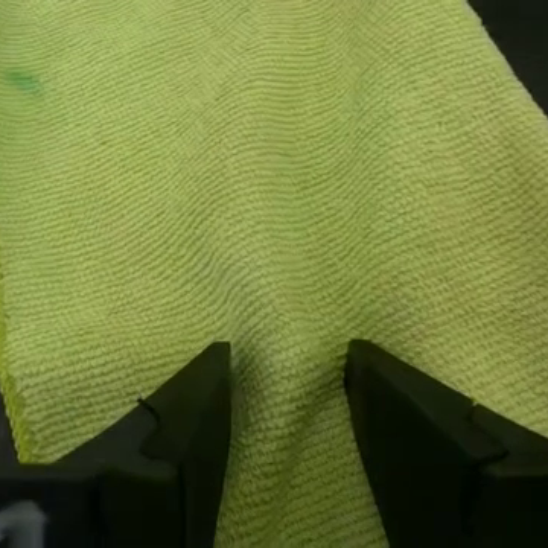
tool-frame planar fingertip move to the pale towel near [285, 426]:
Left: 1 millimetre; down: 11 millimetres.
